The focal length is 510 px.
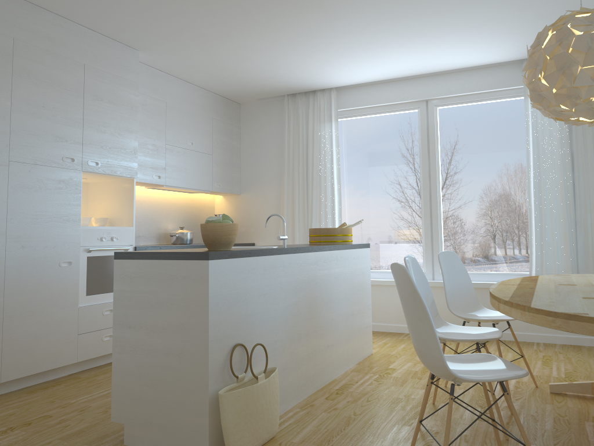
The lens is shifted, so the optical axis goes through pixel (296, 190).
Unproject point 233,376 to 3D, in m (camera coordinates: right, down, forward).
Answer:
(-0.31, 0.91, 2.53)

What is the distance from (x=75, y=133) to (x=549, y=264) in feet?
14.0

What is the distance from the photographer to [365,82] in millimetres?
5659

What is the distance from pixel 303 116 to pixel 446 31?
7.07ft

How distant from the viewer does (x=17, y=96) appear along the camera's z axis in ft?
11.6

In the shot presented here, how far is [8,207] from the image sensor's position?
135 inches

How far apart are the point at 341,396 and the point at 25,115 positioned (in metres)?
2.86

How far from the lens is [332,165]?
19.0 feet

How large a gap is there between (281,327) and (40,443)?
1.35 m

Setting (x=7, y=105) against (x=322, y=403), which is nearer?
(x=322, y=403)

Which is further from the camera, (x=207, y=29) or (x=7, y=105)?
(x=207, y=29)

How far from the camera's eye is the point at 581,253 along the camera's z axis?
15.2 ft

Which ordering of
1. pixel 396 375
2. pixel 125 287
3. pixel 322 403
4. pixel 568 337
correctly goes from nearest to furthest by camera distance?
pixel 125 287
pixel 322 403
pixel 396 375
pixel 568 337

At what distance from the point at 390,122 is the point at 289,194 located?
1423 millimetres

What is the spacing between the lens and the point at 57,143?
12.5 ft

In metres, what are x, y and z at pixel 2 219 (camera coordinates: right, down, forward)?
(-1.94, 0.19, 3.39)

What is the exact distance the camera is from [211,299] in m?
2.40

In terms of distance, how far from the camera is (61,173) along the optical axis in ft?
12.5

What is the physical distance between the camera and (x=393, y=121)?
5.70m

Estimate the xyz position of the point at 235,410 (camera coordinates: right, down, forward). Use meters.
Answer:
(-0.28, 0.99, 2.32)

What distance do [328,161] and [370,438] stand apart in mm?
3617

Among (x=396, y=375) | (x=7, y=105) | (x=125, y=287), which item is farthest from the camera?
(x=396, y=375)

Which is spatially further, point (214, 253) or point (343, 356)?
point (343, 356)
